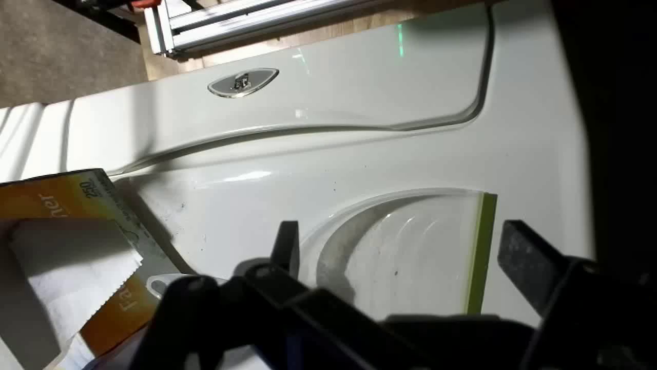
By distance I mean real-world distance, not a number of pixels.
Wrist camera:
Judging from the image, how far is point [38, 253] from point [284, 105]? About 31.9 cm
Length of the straight line joining point [359, 221] and point [150, 149]? About 27.1 cm
does point [359, 221] exceed 70 cm in distance from the camera No
From the camera's point of view, is point [38, 253] more than 25 cm away? Yes
Could you estimate how far point [284, 105] is from the camera? About 41.3 cm
What distance separates point [466, 42] from the camera? About 36.5 cm
